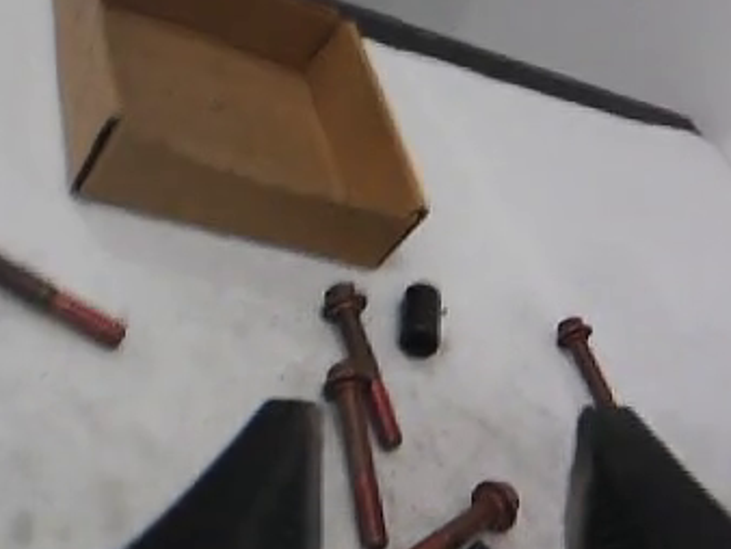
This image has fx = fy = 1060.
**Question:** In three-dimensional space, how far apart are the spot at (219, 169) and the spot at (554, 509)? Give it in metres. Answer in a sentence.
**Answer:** The actual distance between the spot at (219, 169) and the spot at (554, 509) is close to 0.200 metres.

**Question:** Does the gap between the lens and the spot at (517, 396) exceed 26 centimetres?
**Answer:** Yes

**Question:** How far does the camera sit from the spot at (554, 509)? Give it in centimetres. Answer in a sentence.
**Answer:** Along the camera's viewing axis, the spot at (554, 509) is 45.8 centimetres out.

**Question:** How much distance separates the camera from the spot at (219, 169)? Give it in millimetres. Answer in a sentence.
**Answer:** Relative to the camera, the spot at (219, 169) sits at a depth of 427 millimetres.

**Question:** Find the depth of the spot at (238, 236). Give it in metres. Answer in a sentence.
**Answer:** Looking through the camera, the spot at (238, 236) is about 0.460 metres away.

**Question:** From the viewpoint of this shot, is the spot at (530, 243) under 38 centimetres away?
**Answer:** No

